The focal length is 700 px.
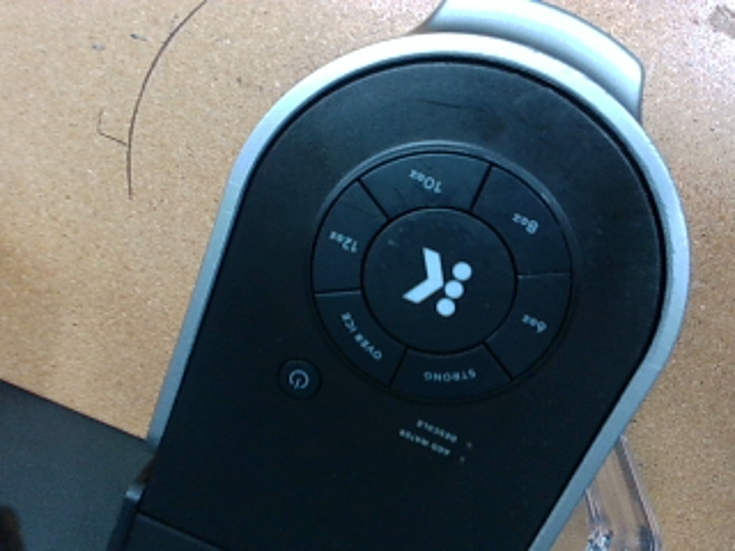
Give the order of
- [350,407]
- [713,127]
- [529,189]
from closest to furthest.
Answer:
1. [529,189]
2. [350,407]
3. [713,127]

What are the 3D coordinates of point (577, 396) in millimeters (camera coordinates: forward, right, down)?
(182, 51, 31)

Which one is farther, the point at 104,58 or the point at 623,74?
the point at 104,58

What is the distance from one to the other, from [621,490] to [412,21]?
31.2 centimetres

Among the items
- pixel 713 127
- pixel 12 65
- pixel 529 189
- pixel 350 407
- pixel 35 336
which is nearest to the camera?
pixel 529 189

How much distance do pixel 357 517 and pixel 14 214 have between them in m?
0.448

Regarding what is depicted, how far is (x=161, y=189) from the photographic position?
0.516 metres

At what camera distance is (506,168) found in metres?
0.167

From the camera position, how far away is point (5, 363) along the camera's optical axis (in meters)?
0.584

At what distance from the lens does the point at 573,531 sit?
10.09 inches

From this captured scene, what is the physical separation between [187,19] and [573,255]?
0.390 meters

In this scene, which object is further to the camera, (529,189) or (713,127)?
(713,127)

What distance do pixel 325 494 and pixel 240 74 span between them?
1.152 feet

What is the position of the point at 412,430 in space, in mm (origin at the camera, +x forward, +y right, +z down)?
(192, 9, 43)

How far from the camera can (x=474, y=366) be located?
0.599 ft

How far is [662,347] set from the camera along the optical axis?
0.573 feet

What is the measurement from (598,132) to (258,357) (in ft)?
0.343

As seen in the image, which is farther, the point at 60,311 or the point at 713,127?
the point at 60,311

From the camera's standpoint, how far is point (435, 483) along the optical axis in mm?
196

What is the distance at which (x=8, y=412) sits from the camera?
1.842ft

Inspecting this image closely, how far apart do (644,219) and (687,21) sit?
323mm

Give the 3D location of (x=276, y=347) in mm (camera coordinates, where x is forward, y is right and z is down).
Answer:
(191, -28, 20)

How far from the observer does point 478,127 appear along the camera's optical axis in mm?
165
